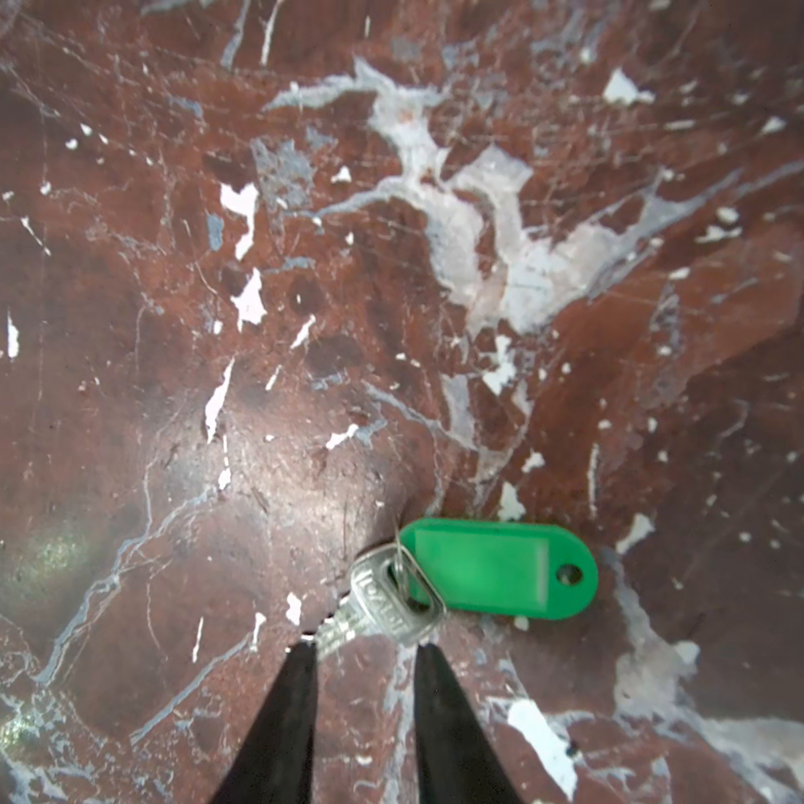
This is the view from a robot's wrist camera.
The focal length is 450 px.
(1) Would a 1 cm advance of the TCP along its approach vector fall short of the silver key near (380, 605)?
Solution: Yep
